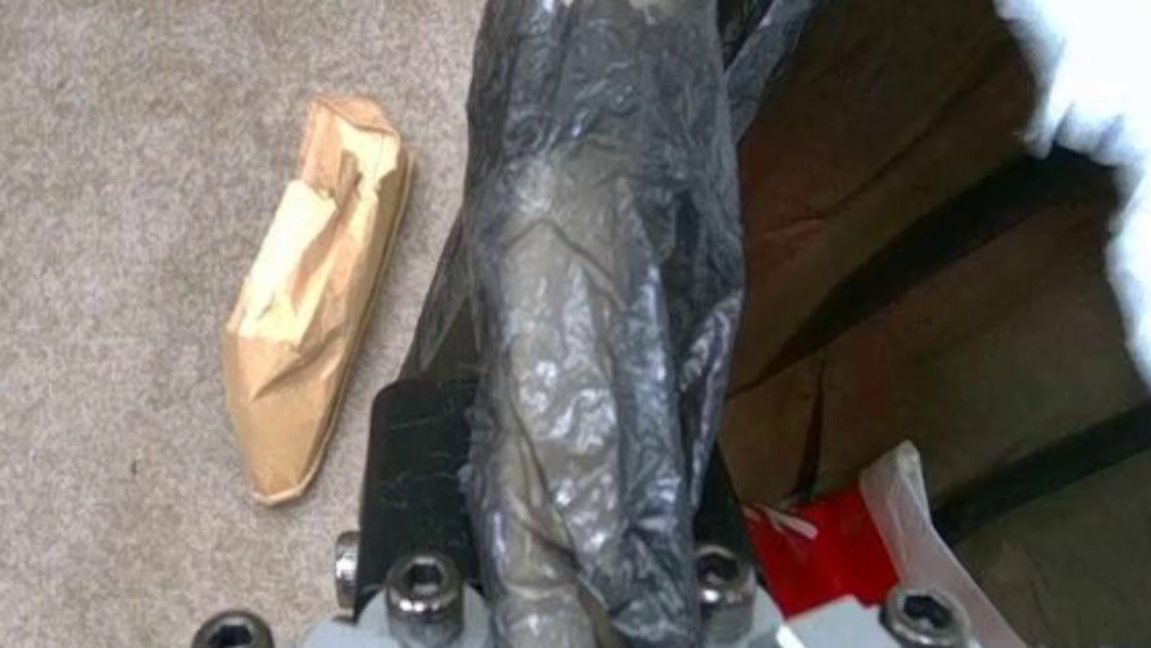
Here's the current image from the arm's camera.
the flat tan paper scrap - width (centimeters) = 7.2
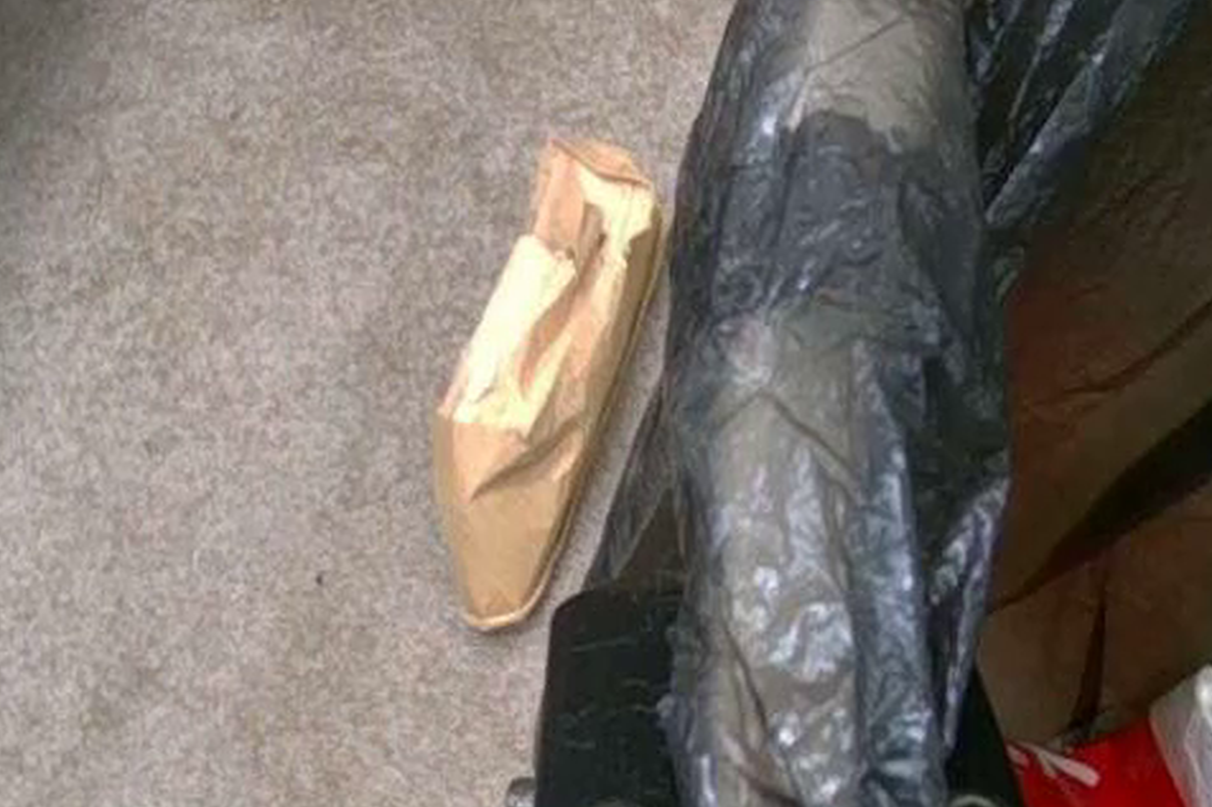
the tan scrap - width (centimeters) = 7.2
